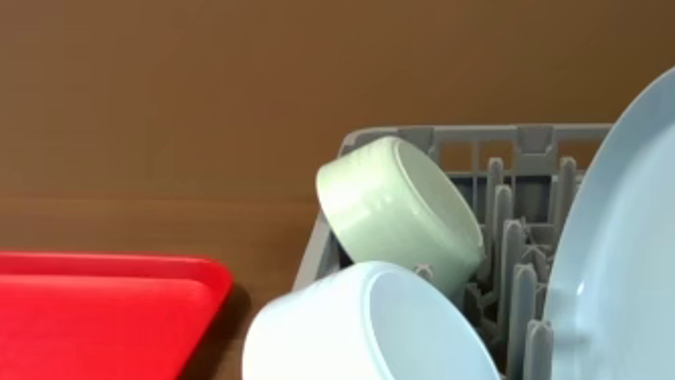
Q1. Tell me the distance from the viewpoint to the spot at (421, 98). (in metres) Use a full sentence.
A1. Relative to the camera, the spot at (421, 98) sits at a depth of 0.595 metres.

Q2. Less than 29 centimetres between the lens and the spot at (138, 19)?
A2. nope

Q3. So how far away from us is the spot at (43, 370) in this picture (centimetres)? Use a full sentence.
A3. From where the picture was taken, the spot at (43, 370) is about 43.4 centimetres away.

